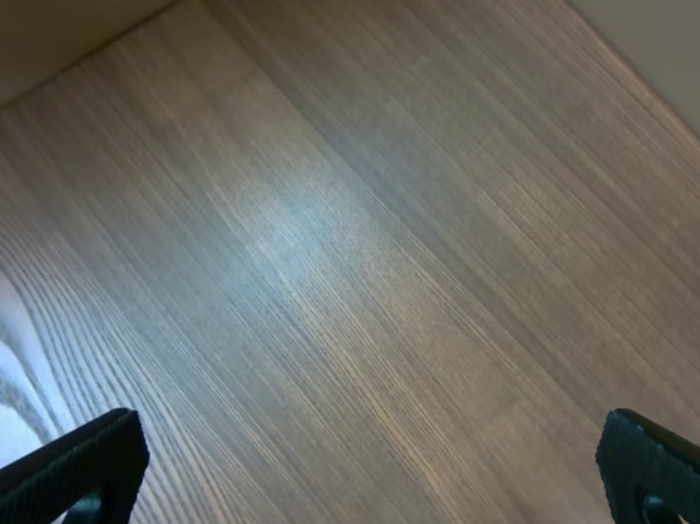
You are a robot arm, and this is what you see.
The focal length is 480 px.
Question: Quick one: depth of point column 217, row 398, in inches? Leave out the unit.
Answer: 15.2

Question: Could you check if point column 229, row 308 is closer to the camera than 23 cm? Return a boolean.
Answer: false

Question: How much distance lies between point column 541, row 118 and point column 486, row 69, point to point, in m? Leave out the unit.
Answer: 0.070

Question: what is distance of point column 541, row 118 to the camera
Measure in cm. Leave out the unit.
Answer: 43.3

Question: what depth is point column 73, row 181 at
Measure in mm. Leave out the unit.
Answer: 431

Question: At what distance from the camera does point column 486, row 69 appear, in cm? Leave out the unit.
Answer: 44.6

